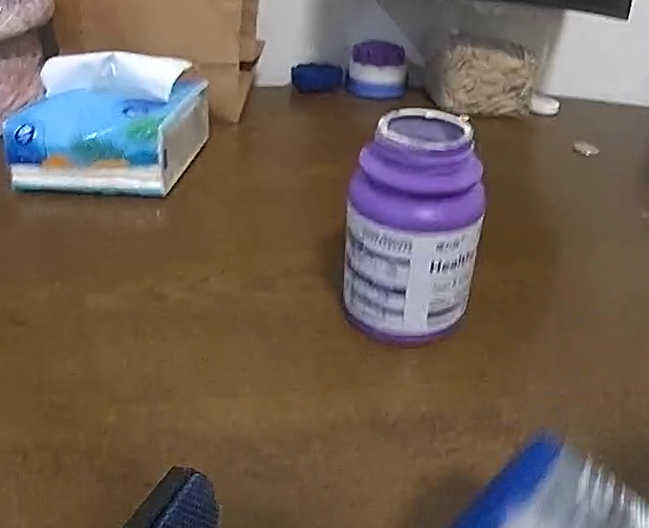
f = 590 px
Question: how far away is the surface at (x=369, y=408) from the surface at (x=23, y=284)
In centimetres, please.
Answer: 21.8 centimetres

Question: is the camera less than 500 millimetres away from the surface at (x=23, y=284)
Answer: Yes

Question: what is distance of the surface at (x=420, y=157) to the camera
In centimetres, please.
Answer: 23.7 centimetres

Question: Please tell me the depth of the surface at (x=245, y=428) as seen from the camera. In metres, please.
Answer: 0.240 metres

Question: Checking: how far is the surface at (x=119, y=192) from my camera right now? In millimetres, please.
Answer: 395 millimetres

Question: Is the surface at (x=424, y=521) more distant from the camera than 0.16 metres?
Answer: Yes

